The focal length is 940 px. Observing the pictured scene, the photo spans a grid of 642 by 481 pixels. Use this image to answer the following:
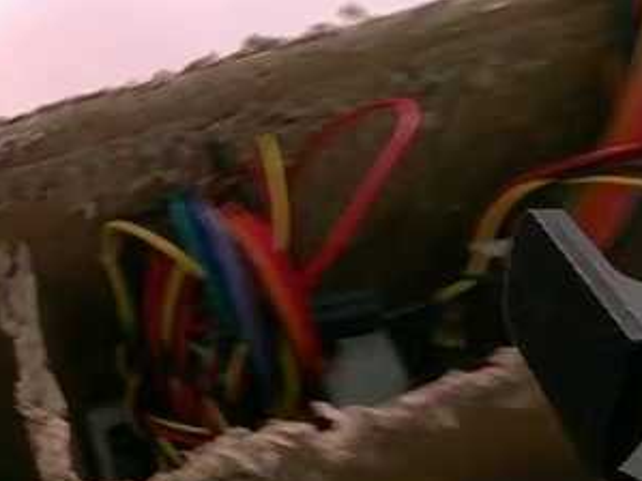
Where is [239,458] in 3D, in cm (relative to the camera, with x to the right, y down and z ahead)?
(-1.9, 5.0, 21.9)

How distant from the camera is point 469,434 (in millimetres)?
248

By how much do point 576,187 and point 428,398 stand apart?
84mm

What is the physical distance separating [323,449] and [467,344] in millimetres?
90

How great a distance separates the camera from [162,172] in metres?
0.26

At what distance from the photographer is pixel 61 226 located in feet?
0.85

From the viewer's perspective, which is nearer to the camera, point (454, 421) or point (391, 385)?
point (454, 421)

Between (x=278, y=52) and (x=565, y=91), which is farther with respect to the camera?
(x=565, y=91)

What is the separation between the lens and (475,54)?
281 millimetres

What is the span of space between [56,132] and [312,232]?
84 mm

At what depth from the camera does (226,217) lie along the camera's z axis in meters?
0.26

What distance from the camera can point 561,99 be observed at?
0.31m

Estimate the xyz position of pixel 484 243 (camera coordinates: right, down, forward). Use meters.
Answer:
(0.046, 0.000, 0.287)

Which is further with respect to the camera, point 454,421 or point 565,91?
point 565,91

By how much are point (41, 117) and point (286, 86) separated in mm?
68

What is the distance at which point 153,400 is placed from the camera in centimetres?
28.7

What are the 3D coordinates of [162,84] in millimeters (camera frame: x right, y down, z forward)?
(-43, -42, 248)

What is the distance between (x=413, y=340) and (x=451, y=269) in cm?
5.2

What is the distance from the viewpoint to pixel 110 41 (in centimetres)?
63.4

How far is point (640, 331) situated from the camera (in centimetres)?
12.2

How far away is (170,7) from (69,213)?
42.7 centimetres
